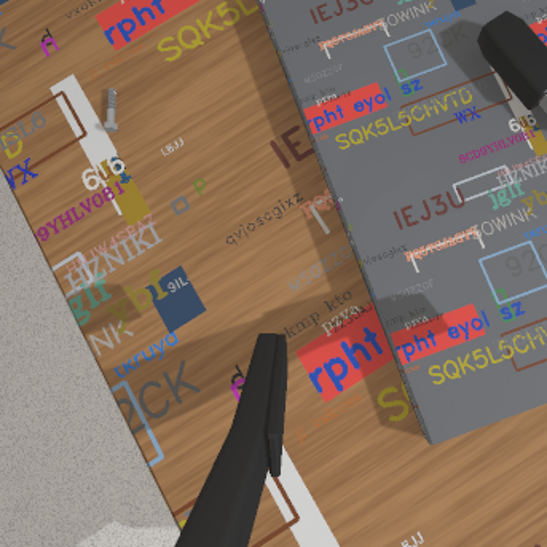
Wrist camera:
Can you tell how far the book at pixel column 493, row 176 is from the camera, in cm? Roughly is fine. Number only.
14
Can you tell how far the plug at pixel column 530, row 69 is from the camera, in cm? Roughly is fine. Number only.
13
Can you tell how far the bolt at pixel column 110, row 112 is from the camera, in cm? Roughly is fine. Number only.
18
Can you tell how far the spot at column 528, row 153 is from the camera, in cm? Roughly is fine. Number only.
14
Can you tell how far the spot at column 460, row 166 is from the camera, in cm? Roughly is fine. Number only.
14
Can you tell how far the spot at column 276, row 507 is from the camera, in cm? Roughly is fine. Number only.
15
